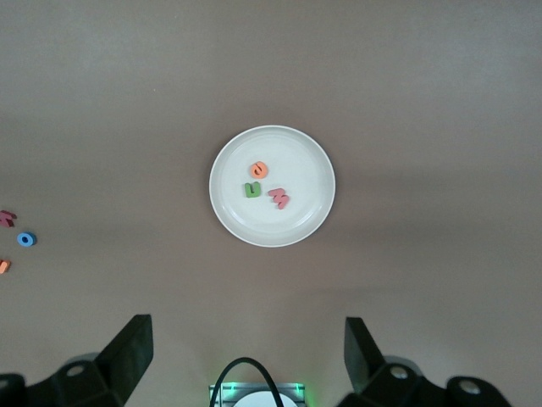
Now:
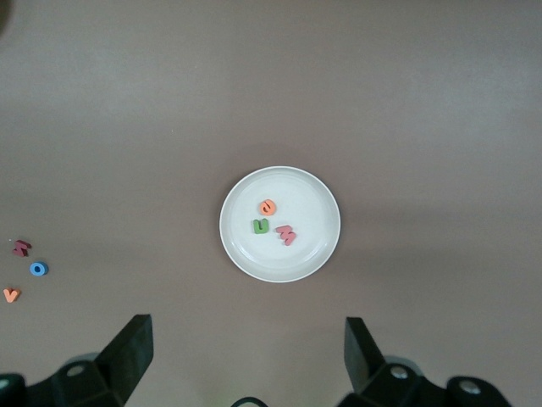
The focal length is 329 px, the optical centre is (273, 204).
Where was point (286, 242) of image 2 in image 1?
[279, 206]
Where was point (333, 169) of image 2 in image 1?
[327, 127]
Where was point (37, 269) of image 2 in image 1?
[25, 239]
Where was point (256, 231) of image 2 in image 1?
[247, 195]
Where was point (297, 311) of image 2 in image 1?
[292, 275]
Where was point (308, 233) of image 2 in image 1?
[302, 196]
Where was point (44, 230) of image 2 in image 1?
[28, 199]
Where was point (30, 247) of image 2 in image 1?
[15, 217]
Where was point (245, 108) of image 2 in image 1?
[231, 63]
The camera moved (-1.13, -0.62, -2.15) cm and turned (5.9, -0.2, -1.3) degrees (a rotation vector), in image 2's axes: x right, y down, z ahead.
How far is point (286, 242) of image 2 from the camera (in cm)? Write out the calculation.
Match in image 1: (279, 206)
Lens distortion: small
Without the rotation = (279, 206) rotated by (-5.9, 0.2, 1.3) degrees = (280, 240)
Disparity in x = 280 - 286 = -6 px, too small to triangulate
Depth by eye ≈ 56.4 cm
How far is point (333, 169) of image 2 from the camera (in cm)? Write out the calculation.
Match in image 1: (327, 127)
Lens distortion: small
Without the rotation = (327, 127) rotated by (-5.9, 0.2, 1.3) degrees = (329, 163)
Disparity in y = 163 - 169 = -6 px, too small to triangulate
Depth by eye ≈ 54.6 cm
